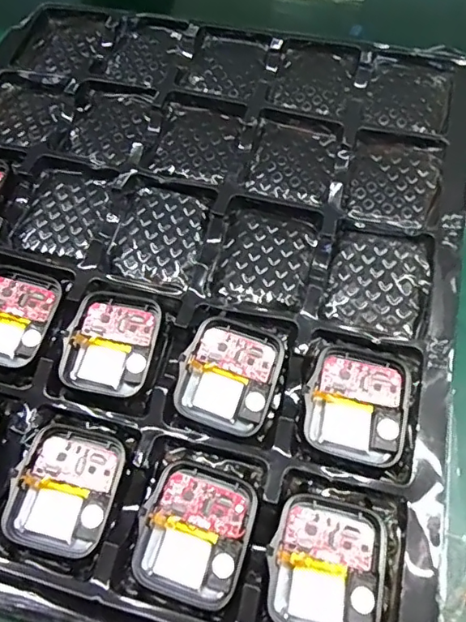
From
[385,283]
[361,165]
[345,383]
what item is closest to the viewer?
[345,383]

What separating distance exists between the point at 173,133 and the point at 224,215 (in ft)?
0.206

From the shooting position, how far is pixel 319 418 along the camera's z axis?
8.31 inches

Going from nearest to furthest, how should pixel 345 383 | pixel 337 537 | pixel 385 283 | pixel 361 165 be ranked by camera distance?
pixel 337 537 < pixel 345 383 < pixel 385 283 < pixel 361 165

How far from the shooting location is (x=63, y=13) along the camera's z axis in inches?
12.70

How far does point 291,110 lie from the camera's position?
27.7cm

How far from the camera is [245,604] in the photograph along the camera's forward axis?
18.0 cm

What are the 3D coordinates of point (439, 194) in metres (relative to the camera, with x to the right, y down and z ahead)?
(0.097, -0.055, 0.249)

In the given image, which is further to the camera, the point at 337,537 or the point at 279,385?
the point at 279,385

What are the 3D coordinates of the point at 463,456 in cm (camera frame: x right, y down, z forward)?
(12.7, 7.9, 30.0)

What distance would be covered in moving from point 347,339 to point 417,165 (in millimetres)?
103

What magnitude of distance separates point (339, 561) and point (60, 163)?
21.6 cm

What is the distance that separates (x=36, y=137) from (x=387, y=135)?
7.27 inches

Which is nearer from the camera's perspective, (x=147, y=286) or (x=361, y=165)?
(x=147, y=286)

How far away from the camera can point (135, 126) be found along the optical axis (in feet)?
0.904

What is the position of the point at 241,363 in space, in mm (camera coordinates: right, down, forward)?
(3, 21, 216)

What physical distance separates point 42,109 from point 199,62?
0.303ft

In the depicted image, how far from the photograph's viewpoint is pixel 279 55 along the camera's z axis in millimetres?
293

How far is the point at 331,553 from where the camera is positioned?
191 millimetres

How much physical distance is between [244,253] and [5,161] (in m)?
0.131

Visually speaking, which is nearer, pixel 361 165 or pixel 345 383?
pixel 345 383

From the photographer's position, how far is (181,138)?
0.271 meters

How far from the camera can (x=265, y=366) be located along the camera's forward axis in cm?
21.7
